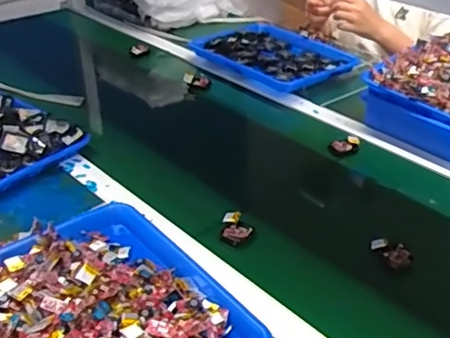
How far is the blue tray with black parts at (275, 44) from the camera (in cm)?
124.9
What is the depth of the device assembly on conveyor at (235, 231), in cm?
75.6
